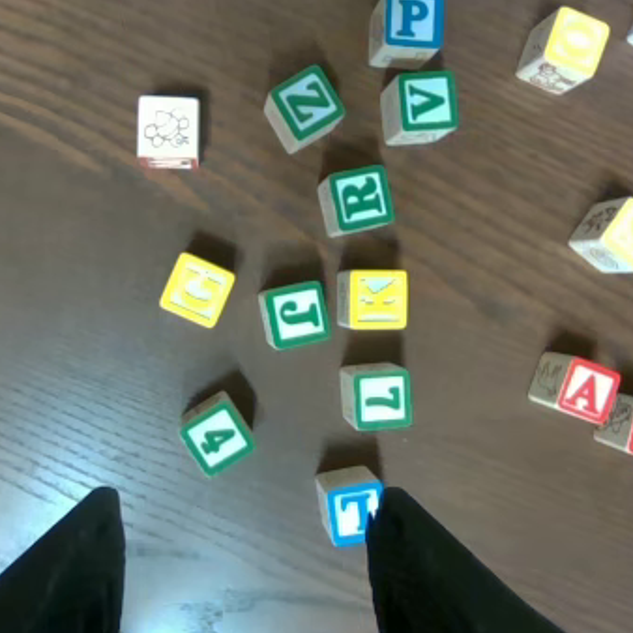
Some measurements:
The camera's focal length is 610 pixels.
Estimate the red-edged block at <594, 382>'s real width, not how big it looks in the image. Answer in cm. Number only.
3.0
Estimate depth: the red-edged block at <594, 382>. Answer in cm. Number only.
32.2
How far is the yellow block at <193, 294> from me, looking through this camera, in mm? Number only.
308
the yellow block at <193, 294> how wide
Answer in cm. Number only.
3.1
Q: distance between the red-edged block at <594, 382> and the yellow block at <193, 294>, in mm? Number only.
218
